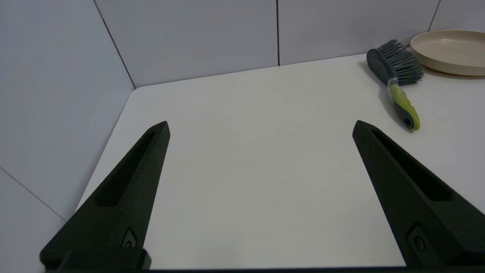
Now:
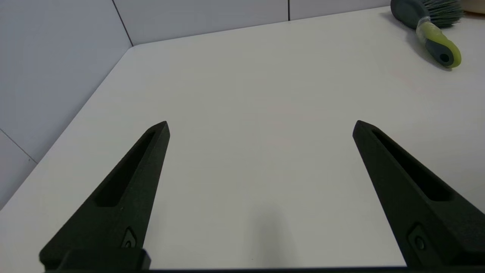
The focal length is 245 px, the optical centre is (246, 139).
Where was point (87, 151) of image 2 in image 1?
hidden
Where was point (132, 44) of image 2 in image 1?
[134, 87]
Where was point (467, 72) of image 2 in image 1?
[424, 134]
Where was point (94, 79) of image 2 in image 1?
[105, 129]
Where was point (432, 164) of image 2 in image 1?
hidden
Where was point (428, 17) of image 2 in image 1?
[396, 78]
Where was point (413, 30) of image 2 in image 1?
[385, 85]
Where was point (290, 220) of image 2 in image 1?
out of view
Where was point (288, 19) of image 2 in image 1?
[278, 64]
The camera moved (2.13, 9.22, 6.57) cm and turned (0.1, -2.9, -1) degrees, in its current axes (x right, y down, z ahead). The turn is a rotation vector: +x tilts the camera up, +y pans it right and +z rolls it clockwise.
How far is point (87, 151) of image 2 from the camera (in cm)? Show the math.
In image 1: hidden, so can't triangulate
Depth by eye ≈ 33.0 cm
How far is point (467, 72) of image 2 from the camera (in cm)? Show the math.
In image 1: (424, 134)
Lens distortion: small
Corrected for the turn = (424, 134) rotated by (-0.1, 2.9, 1) degrees = (444, 138)
Disparity in y = 138 - 72 = 66 px
Pixels from centre = 138 - 139 = -1 px
Depth = (focal length * move down - pixels from centre * move ahead) / disparity = (245 * 9.22 - (-1) * 6.57) / 66 = (2258.9 - (-6.57)) / 66 = 2265.47 / 66 = 34.3 cm
